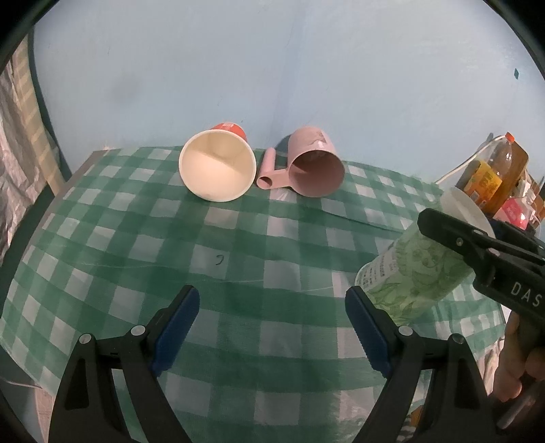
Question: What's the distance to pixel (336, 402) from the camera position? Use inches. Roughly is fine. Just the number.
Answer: 5

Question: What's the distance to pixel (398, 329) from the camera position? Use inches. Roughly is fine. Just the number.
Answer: 3

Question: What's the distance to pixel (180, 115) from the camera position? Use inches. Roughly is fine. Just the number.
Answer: 11

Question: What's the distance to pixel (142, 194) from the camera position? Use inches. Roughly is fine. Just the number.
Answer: 9

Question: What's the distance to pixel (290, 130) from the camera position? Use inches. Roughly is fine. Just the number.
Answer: 13

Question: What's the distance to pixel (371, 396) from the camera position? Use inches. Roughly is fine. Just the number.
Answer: 5

